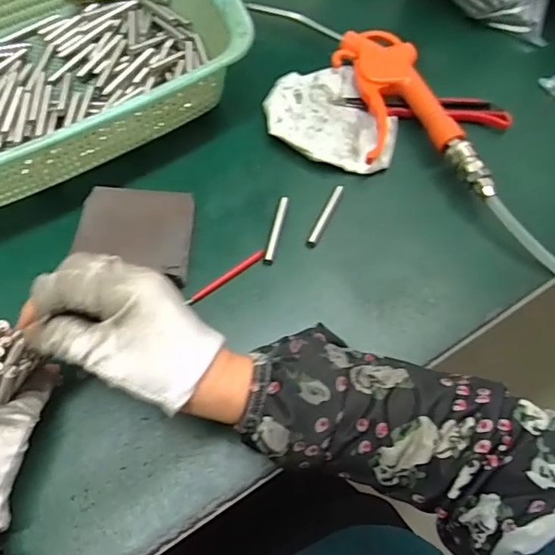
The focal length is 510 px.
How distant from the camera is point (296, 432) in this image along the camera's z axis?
28.0 centimetres

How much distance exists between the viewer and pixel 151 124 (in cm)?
40.8

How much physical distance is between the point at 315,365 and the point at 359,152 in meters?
0.21

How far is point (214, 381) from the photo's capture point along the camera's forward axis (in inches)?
11.27

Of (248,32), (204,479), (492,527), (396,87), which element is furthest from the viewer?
(396,87)

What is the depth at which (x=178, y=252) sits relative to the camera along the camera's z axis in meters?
0.38

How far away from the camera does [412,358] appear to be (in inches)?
14.12

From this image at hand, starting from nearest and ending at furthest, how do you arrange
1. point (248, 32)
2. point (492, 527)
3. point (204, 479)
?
1. point (492, 527)
2. point (204, 479)
3. point (248, 32)

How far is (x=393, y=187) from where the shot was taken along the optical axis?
0.43 metres

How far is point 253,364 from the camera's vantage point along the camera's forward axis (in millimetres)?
295

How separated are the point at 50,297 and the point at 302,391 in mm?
145

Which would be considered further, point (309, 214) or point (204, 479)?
point (309, 214)

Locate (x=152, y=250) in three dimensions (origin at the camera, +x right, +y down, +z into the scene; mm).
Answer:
(-88, -19, 363)

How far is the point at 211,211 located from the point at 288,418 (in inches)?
7.76

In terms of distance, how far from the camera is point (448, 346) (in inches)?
14.76

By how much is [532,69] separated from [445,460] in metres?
0.39

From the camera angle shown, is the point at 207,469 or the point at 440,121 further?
the point at 440,121

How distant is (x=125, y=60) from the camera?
1.507 feet

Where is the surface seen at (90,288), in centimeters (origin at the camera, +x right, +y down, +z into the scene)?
(-9.8, 0.6, 26.9)

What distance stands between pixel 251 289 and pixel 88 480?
17.1 cm

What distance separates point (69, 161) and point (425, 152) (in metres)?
0.29

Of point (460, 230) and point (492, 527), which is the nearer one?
point (492, 527)

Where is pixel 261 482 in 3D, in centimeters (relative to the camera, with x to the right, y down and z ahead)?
(-1.0, 13.2, 32.9)
